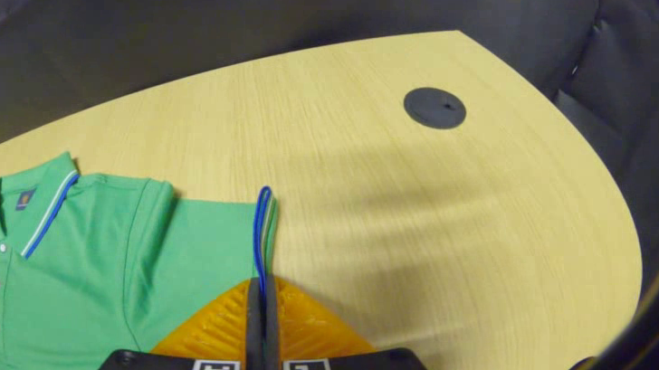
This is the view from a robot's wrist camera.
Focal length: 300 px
<question>Can you tell if the pale wooden counter at pixel 368,184 is more than 4 inches away from the camera? (yes/no)</question>
<answer>Yes</answer>
<question>From the camera, how far is the sleeve at pixel 214,239, in inches? Tell me briefly.</question>
<answer>Maybe 6.4 inches.</answer>
<question>Estimate the camera's range to the spot at 148,107. (Unit: inches) Tell me briefly.</question>
<answer>It's 9.7 inches away.</answer>
